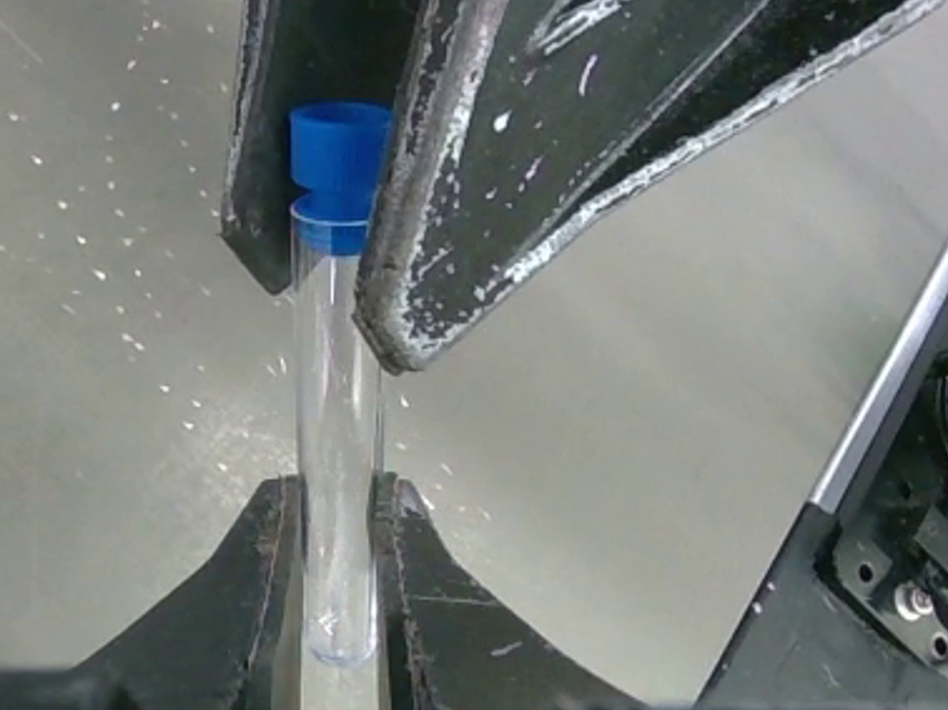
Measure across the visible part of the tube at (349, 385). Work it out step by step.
Actual size ≈ 1.1 cm
Edges: (297, 385), (379, 385)
Apparent size = 379 - 297 = 82 px
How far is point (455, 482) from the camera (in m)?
0.314
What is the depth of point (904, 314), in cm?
40.3
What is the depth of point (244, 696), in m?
0.073
